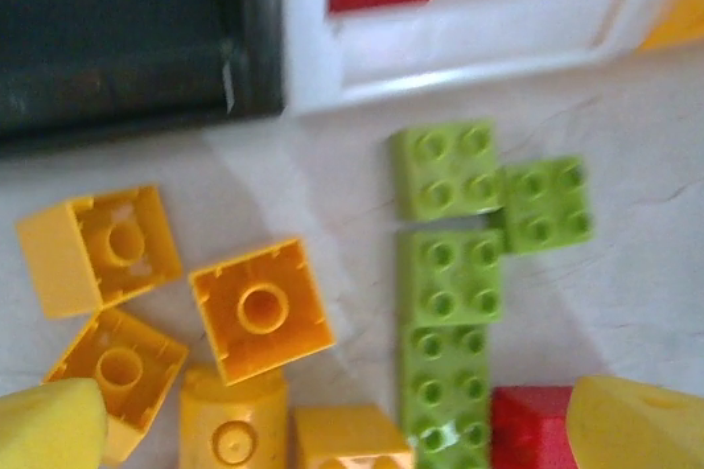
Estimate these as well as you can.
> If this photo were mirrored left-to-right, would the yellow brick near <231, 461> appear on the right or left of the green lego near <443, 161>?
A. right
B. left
A. right
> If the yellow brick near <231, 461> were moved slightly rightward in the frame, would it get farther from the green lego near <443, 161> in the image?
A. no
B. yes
A. no
